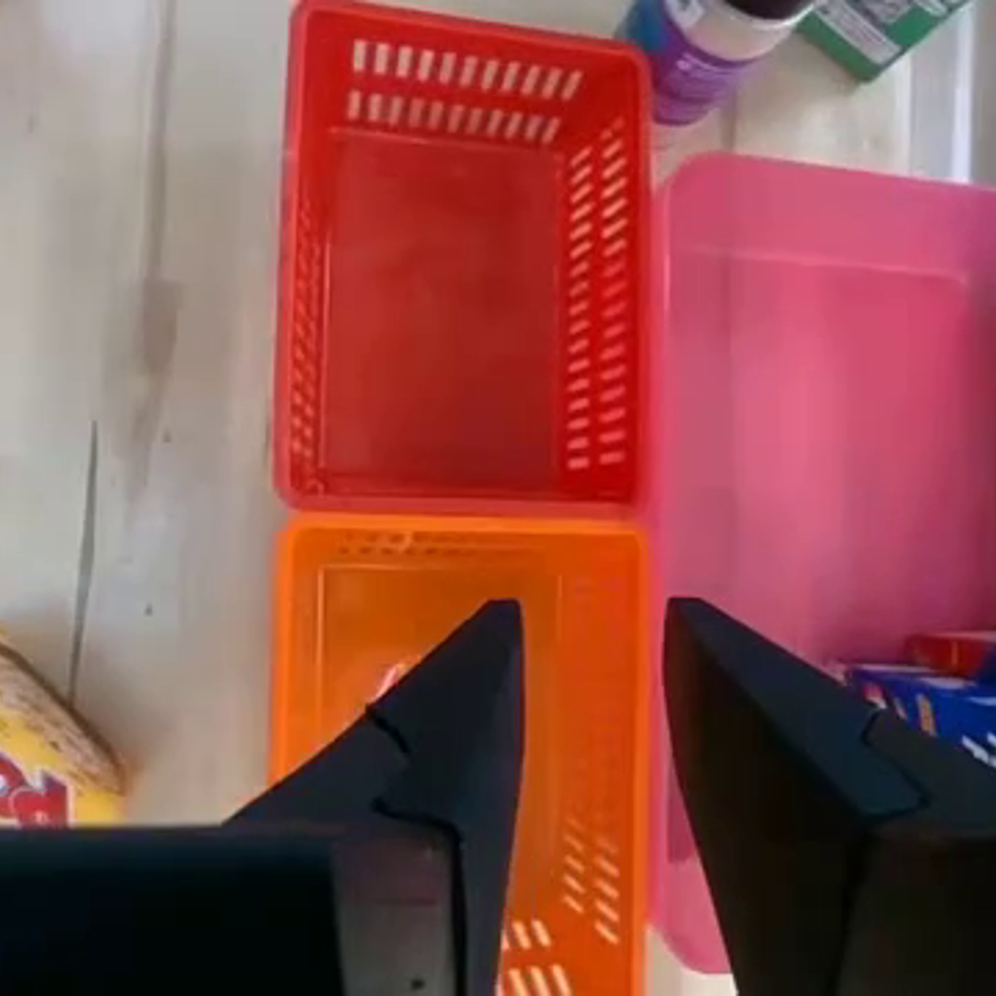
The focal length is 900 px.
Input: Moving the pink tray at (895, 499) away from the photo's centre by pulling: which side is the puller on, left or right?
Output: Right.
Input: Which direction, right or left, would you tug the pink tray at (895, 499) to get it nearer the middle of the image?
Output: Left.
